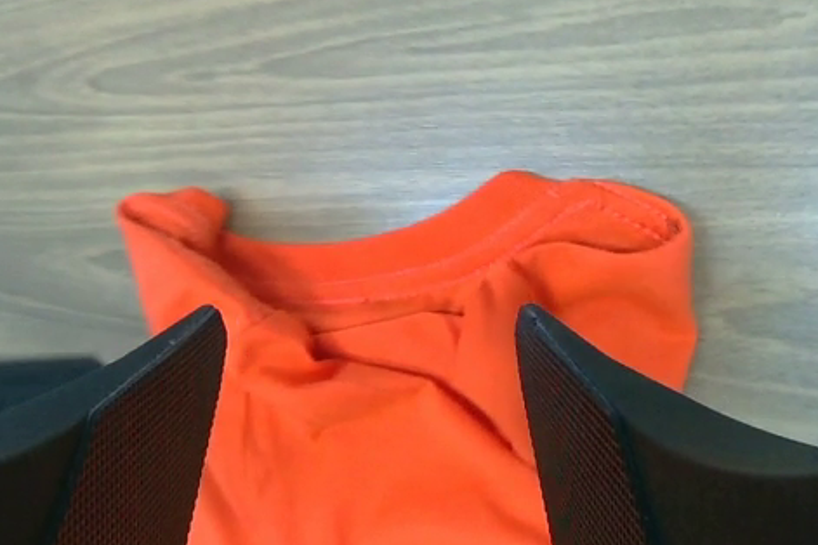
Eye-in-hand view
<question>How far does the TCP still need to travel forward to reach the level of the orange cloth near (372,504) in centimeters? Return JSON.</question>
<answer>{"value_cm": 1.1}</answer>
